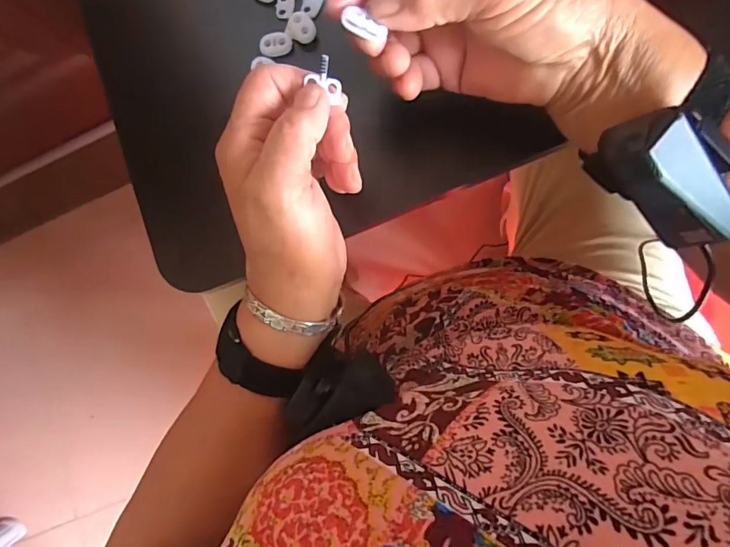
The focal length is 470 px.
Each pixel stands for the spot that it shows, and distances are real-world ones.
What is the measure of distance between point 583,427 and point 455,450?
0.049 meters

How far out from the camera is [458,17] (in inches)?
8.15

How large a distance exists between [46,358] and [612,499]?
1389mm

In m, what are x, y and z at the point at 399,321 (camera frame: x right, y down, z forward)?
(0.026, 0.036, 0.367)

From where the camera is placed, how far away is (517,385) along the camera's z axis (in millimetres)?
218

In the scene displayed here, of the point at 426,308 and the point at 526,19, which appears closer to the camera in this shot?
the point at 526,19

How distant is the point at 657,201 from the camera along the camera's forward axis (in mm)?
204

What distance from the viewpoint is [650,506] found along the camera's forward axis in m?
0.157

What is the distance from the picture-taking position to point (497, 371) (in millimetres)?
244

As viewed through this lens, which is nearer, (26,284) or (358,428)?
(358,428)

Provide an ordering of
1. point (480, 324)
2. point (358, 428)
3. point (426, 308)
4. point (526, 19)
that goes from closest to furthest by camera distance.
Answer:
point (526, 19), point (358, 428), point (480, 324), point (426, 308)

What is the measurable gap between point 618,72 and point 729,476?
167 mm

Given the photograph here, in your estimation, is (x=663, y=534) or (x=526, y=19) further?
(x=526, y=19)

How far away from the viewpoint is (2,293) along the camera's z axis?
1.205m

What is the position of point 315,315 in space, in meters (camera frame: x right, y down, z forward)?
(-0.026, 0.021, 0.241)

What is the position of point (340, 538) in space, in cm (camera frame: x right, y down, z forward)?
(-0.9, 9.9, 18.1)

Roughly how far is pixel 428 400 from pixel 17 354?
136.3cm

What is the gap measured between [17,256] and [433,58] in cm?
132.2

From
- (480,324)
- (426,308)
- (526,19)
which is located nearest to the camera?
(526,19)

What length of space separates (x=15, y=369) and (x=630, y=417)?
4.763 feet

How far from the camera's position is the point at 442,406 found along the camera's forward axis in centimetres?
22.6

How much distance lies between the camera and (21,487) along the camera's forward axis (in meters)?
1.196

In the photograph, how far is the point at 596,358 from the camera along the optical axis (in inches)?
8.43
